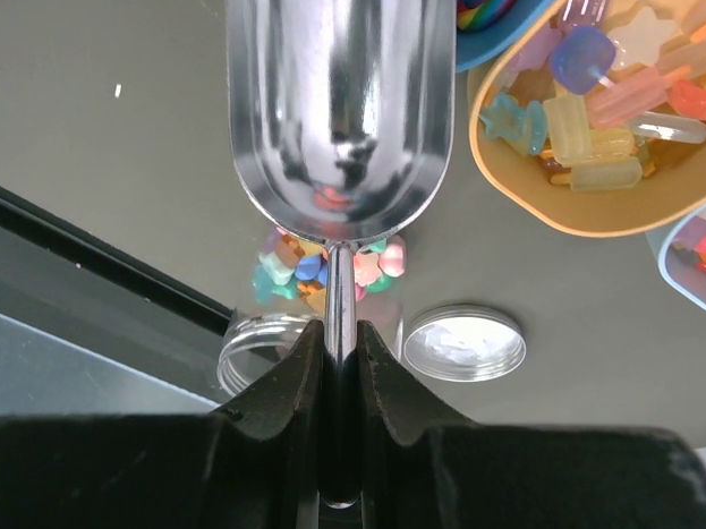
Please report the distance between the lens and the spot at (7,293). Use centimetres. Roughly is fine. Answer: roughly 35 cm
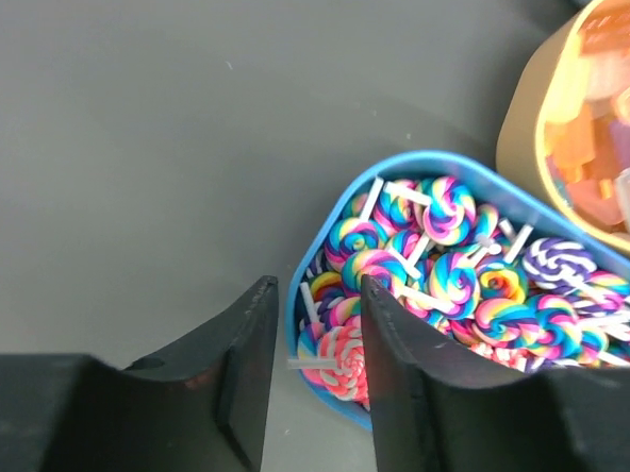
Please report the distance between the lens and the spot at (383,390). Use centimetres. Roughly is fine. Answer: roughly 9 cm
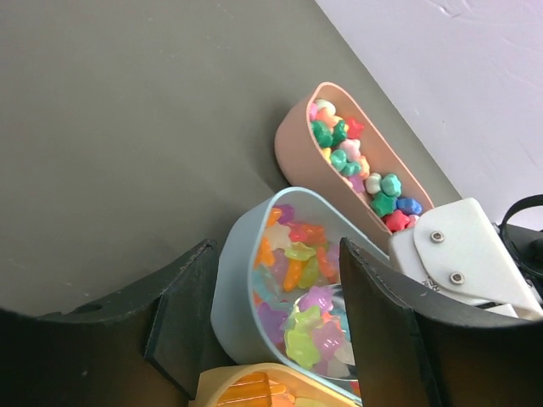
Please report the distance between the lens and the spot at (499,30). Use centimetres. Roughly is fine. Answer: roughly 45 cm
